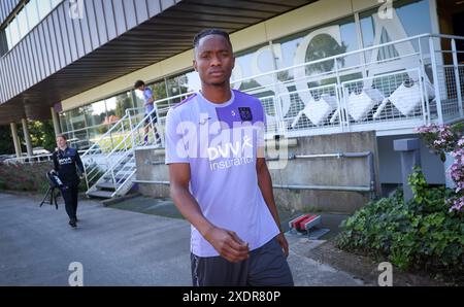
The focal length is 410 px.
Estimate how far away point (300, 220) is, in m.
5.441
